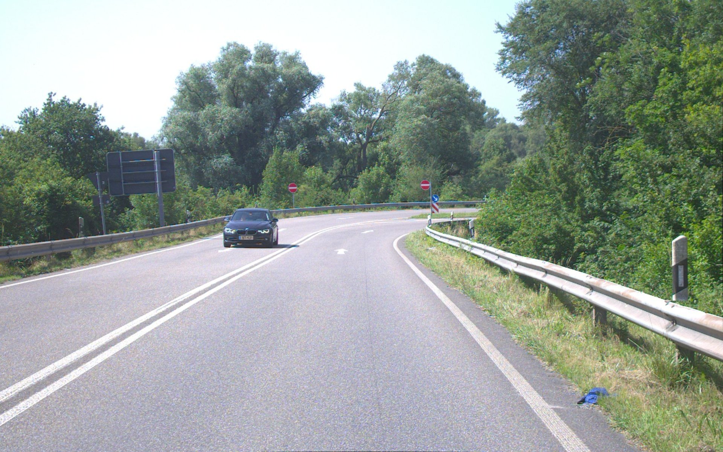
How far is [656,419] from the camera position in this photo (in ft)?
27.9

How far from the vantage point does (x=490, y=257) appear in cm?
3268

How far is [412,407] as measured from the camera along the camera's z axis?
9817 millimetres

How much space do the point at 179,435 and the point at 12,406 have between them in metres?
1.90

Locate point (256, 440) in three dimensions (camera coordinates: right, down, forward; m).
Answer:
(-0.67, 1.42, 8.41)

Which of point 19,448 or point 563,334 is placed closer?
point 19,448

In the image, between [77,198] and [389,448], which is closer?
[389,448]

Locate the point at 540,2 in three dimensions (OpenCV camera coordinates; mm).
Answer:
(9798, -11722, 69476)

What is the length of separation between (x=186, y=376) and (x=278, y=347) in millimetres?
2370

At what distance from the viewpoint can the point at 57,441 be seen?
27.2ft

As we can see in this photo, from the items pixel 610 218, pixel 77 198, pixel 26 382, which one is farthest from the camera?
pixel 77 198

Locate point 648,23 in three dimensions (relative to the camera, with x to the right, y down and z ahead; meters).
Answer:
(13.20, -8.98, 58.92)

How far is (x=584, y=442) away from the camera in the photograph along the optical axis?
27.8ft

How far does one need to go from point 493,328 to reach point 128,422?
25.0 ft

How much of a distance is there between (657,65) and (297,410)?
54.0 m

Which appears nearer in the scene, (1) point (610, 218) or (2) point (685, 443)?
(2) point (685, 443)

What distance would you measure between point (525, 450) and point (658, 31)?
53714 mm

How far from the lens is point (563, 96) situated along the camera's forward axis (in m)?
67.0

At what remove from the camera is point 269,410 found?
9632mm

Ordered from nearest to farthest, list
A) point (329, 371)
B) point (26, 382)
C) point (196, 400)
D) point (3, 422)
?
point (3, 422) < point (196, 400) < point (26, 382) < point (329, 371)

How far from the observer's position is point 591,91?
6953cm

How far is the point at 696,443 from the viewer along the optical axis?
25.2ft

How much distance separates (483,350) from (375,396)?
3.26 metres
